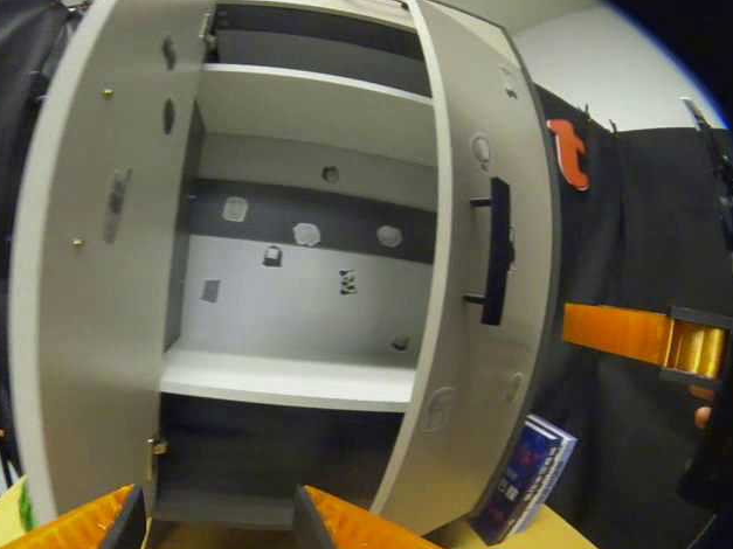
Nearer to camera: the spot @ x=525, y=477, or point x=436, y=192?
spot @ x=525, y=477
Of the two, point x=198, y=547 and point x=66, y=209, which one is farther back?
point x=198, y=547
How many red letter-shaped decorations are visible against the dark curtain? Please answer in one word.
One
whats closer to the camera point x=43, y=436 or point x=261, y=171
point x=43, y=436
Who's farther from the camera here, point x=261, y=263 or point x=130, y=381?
point x=261, y=263
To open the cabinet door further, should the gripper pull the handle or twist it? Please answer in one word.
Pull
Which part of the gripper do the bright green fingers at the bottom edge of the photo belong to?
The fingers are orange, not green.
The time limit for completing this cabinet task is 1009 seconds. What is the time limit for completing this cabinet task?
The time limit for this task is 1009 seconds.
